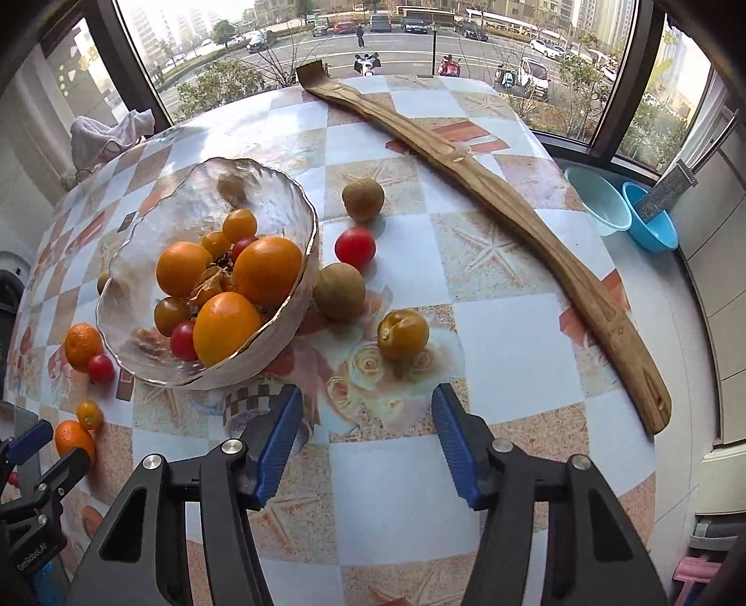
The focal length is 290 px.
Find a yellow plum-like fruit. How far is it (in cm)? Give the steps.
Pixel: (403, 334)
Endpoints: (377, 335), (429, 335)
Size in pixels = 429 - 377 = 52 px
True size ≈ 2.2 cm
Depth = focal length × true size / size in pixels = 290 × 2.2 / 52 = 12.3 cm
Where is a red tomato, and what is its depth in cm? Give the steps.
Pixel: (355, 247)
Endpoints: (338, 236), (374, 256)
Size in pixels = √((374 - 338)² + (256 - 236)²) = 41 px
True size ≈ 2.1 cm
Depth = focal length × true size / size in pixels = 290 × 2.1 / 41 = 14.9 cm
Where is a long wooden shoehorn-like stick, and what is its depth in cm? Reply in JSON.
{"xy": [513, 219], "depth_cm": 14.4}
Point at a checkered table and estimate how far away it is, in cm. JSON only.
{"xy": [404, 489], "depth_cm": 11.0}
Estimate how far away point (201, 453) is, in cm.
12.1
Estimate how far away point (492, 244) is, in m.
0.154
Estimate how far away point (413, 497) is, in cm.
10.8
